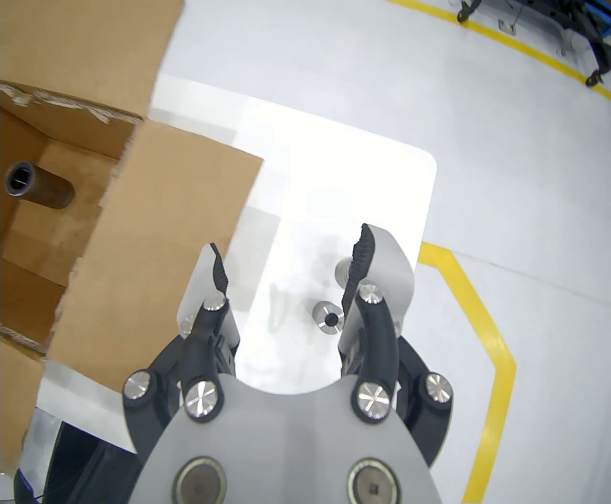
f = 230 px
what depth is the dark tube seen at (x=41, y=185) at
Answer in centimetres. Tell me briefly.
Answer: Looks like 29.7 centimetres.
Quick one: depth of the small metal plug seen at (x=329, y=318)? Answer in centimetres. Tell me briefly.
Answer: 29.9 centimetres, roughly.
So how far away from us is the spot at pixel (x=537, y=236) in this picture? Answer in centimetres. Tell me briefly.
Answer: It's 100.1 centimetres away.
Distance, the box seen at (x=157, y=237) to the table seen at (x=334, y=182)? Answer in centimetres. Tell me briefly.
Answer: Just about 27.2 centimetres.
i need the depth for the box seen at (x=157, y=237)
Answer in centimetres. Tell me briefly.
Answer: The camera is 19.3 centimetres from the box seen at (x=157, y=237).
Is the table seen at (x=334, y=182) less than 20 centimetres away from where the picture was taken? Write 1 for yes and 0 for no.
Answer: 0
How far away from the viewer does the spot at pixel (x=259, y=284) sit? Answer in centimetres. Tell me briefly.
Answer: 35.0 centimetres, roughly.
